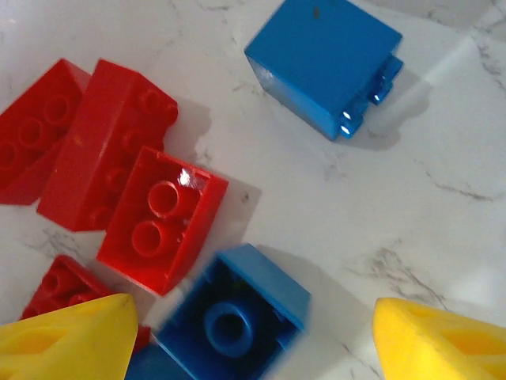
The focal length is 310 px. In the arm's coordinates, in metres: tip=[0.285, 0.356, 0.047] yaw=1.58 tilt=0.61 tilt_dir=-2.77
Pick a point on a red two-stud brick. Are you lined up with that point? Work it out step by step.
Red two-stud brick: pixel (159, 214)
Spot straight below the gripper: (254, 312)
Error right in the picture ≈ -0.039 m
Error up in the picture ≈ 0.030 m
Picture right, in the arm's axes = (cos(yaw), sin(yaw)) = (cos(1.58), sin(1.58)) = (-0.009, 1.000)
Picture up, in the arm's axes = (-sin(yaw), cos(yaw)) = (-1.000, -0.009)
Move = error right * picture right + error up * picture up = -0.039 * (-0.009, 1.000) + 0.030 * (-1.000, -0.009) = (-0.030, -0.039) m
Goal = tip + move = (0.285, 0.356) + (-0.030, -0.039) = (0.255, 0.317) m
Distance to move = sqrt((-0.030)^2 + (-0.039)^2) = 0.049 m
Lined up (within 0.02 m)? 0.049 >= 0.02, so no
